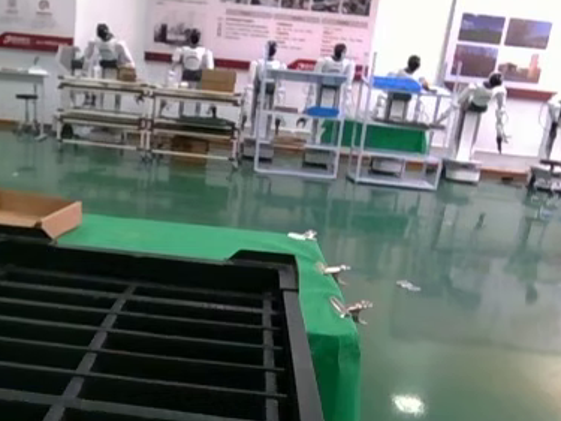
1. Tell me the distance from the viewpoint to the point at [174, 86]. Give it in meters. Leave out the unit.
7.07
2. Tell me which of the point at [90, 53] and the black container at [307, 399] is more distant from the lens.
point at [90, 53]
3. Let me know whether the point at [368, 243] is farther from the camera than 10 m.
No
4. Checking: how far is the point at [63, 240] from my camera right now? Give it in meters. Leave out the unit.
1.17
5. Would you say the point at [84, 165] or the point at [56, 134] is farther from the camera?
point at [56, 134]
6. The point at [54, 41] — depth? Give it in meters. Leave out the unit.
7.63
